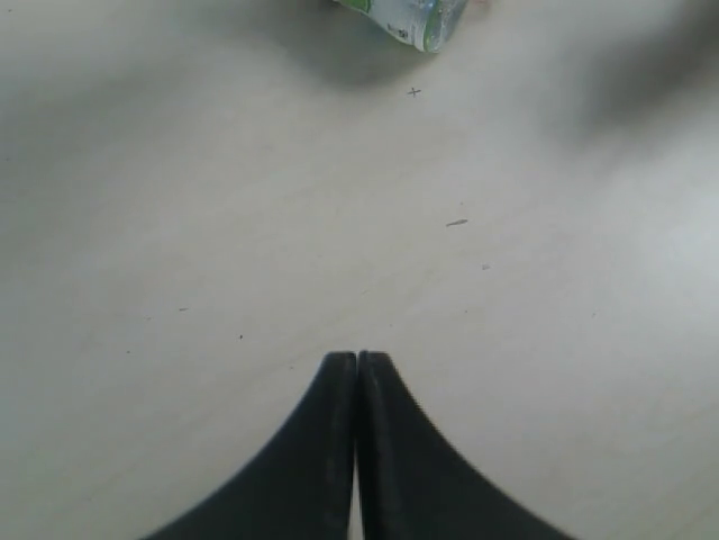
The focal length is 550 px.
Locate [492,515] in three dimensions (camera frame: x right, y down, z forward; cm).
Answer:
(1.5, 3.0, 6.3)

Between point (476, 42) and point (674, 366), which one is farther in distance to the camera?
point (476, 42)

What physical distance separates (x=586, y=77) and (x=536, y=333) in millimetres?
203

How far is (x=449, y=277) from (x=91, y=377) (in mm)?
194

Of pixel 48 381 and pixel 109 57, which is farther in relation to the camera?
pixel 109 57

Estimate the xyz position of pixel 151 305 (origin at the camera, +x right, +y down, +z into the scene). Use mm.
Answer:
(-110, 32, 297)

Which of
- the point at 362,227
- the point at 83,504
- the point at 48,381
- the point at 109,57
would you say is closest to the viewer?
the point at 83,504

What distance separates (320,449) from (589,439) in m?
0.24

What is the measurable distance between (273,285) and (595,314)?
0.587 ft

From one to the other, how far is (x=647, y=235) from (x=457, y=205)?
0.11 m

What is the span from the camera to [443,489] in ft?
0.23

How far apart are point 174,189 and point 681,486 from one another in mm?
311

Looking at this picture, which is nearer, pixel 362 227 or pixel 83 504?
pixel 83 504

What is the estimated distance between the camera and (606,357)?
0.971ft

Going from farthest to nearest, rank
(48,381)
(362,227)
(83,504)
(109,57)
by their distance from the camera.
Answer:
(109,57) > (362,227) > (48,381) > (83,504)

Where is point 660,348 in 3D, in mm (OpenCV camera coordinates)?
(162, 55, 300)

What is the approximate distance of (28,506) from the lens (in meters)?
0.25

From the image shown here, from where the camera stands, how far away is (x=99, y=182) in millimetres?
333

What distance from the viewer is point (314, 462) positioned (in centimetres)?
7.5

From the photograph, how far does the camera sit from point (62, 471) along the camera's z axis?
0.844ft

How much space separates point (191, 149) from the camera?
1.142 feet

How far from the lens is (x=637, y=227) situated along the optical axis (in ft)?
1.10

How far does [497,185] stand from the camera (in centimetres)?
34.6
